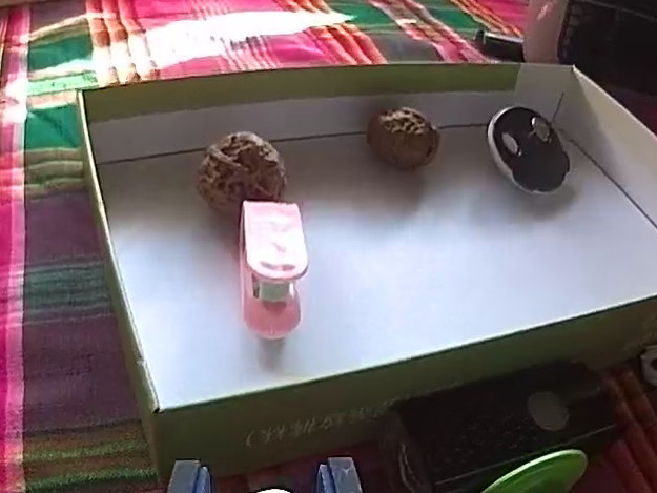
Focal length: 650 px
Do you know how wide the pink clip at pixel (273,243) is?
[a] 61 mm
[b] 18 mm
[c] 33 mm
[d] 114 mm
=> b
